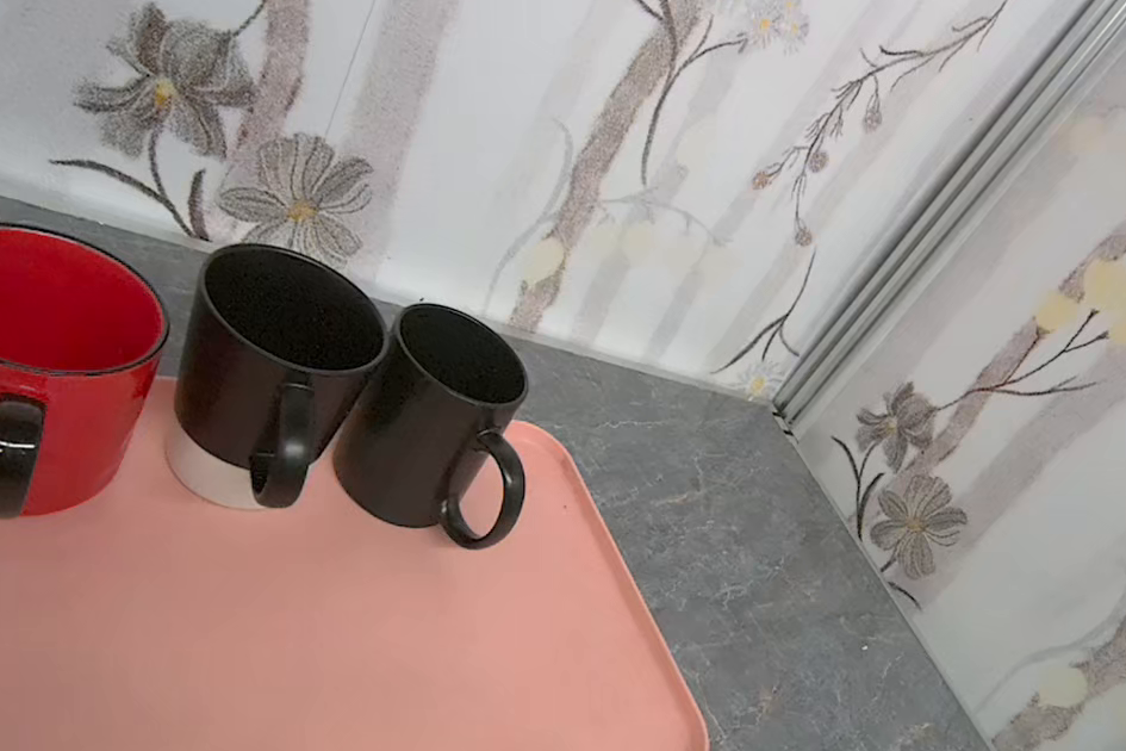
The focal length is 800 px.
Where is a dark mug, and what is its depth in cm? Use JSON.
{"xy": [442, 401], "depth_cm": 42.3}
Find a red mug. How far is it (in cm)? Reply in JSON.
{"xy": [29, 326], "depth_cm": 36.0}
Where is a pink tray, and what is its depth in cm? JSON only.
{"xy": [148, 674], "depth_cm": 33.2}
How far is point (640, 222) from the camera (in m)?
0.749
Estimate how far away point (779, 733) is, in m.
0.546
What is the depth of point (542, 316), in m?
0.764
